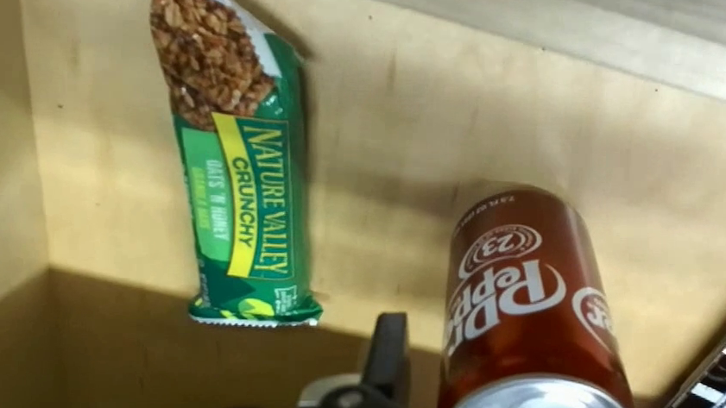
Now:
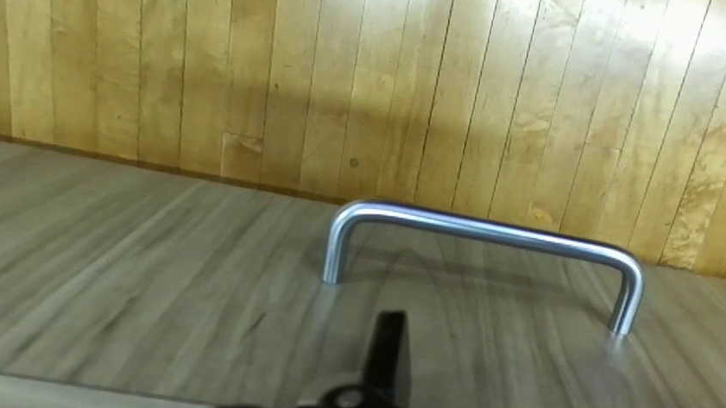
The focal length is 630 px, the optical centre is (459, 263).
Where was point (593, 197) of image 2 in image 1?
hidden
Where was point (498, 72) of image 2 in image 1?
out of view
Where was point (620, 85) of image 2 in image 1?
out of view
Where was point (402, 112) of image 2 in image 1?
out of view
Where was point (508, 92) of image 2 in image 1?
out of view
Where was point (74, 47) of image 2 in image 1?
out of view
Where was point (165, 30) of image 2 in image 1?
out of view
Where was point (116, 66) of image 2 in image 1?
out of view
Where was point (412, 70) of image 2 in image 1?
out of view
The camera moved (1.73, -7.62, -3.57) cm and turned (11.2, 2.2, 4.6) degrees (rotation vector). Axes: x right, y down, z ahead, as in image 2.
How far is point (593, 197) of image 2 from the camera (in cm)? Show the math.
Match in image 1: hidden, so can't triangulate
Depth by eye ≈ 97.7 cm
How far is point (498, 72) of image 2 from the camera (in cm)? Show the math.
Match in image 1: out of view, so can't triangulate
Depth by eye ≈ 89.9 cm
